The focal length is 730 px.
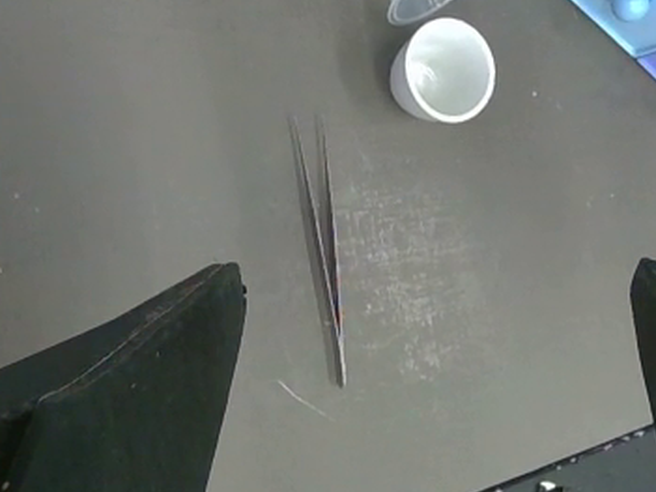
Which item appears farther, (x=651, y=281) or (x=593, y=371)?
(x=593, y=371)

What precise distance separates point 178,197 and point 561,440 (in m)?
0.230

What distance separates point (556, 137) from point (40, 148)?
0.246m

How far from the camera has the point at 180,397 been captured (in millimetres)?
120

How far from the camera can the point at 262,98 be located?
32.7cm

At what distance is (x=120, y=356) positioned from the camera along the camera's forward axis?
10.1 centimetres

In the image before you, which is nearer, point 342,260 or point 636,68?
point 342,260

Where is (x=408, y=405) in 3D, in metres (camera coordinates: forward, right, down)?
(0.351, 0.039, 0.075)

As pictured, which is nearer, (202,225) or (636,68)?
(202,225)

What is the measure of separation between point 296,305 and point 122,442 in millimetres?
233

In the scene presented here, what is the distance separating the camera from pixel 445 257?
35.6cm

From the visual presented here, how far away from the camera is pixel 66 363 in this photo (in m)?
0.099

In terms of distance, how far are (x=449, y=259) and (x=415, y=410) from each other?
0.242 feet

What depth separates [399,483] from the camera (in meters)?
0.349

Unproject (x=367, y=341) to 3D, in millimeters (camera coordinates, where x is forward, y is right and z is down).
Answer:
(344, 19, 44)

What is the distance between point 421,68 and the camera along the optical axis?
13.34 inches

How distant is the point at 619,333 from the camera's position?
0.389 meters

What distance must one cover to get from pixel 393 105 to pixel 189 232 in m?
0.111

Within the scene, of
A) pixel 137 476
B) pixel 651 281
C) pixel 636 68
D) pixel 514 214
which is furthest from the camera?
pixel 636 68

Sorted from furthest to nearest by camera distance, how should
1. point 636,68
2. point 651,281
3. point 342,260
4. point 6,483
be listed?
point 636,68, point 342,260, point 651,281, point 6,483

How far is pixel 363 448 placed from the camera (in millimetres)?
344

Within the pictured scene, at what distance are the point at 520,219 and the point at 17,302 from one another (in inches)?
9.07

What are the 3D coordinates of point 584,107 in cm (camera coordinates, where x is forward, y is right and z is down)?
(38.1, 14.0, -7.5)
